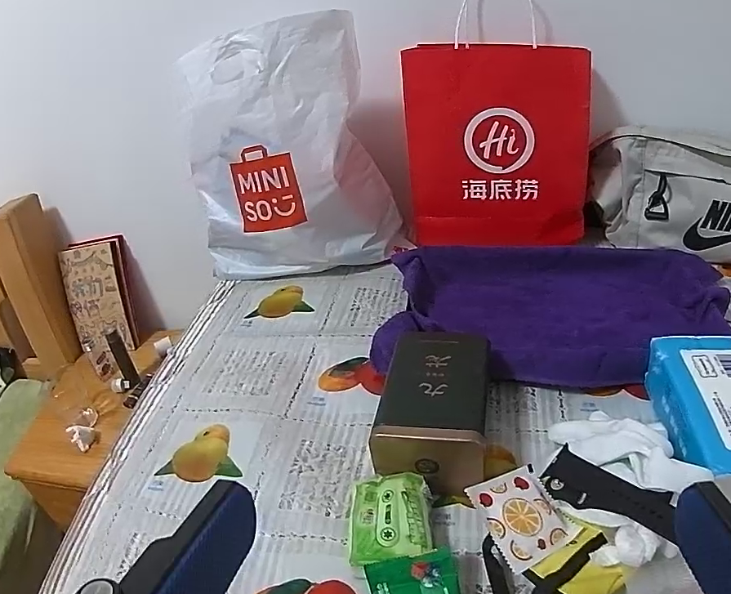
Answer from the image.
Input: So how far away from us is the white Miniso bag located at (279, 151) in this picture?
Output: Around 54.7 cm.
Input: Is the grey Nike bag located at (708, 196) set back farther from the camera than the dark tin located at (430, 413)?
Output: Yep.
Input: Measure the red paper bag located at (496, 143) to the yellow pouch located at (577, 572), straight line.
Output: Around 48.9 cm.
Input: Which is nearest the camera out of the spot at pixel (572, 390) and the blue tissue pack located at (724, 413)?
Output: The blue tissue pack located at (724, 413).
Input: Taking 100 cm as the threshold, is the purple towel located at (561, 310) beyond it from the camera?
Output: Nope.
Input: Is it the case that the red paper bag located at (496, 143) is closer to the camera than the spot at pixel (589, 334)?
Output: Nope.
Input: Is the spot at pixel (158, 131) nearer the camera than the yellow pouch located at (577, 572), or is it the reverse?
Output: The yellow pouch located at (577, 572).
Input: Would the spot at pixel (82, 305) be more than 40 cm from the camera in this shot?
Output: Yep.
